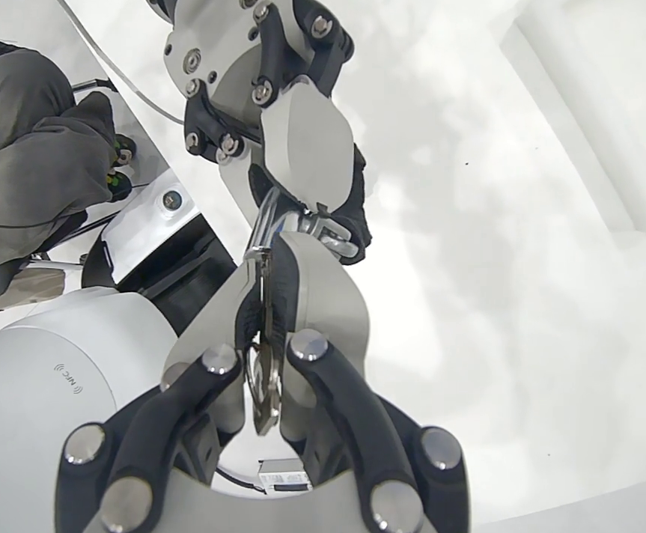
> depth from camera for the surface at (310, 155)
~0.135 m
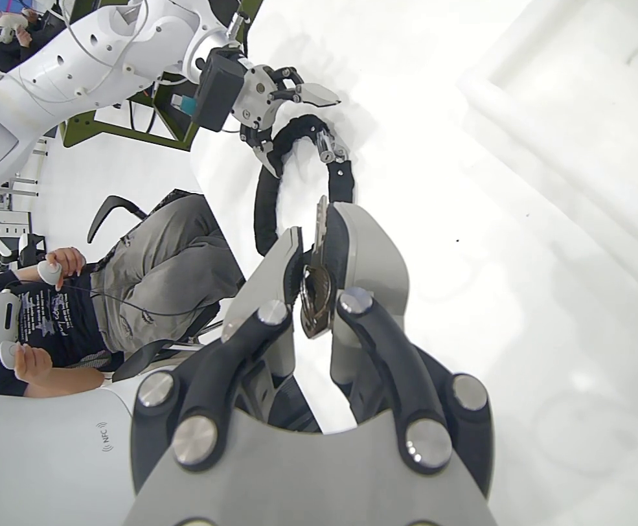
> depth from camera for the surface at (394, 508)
~0.055 m
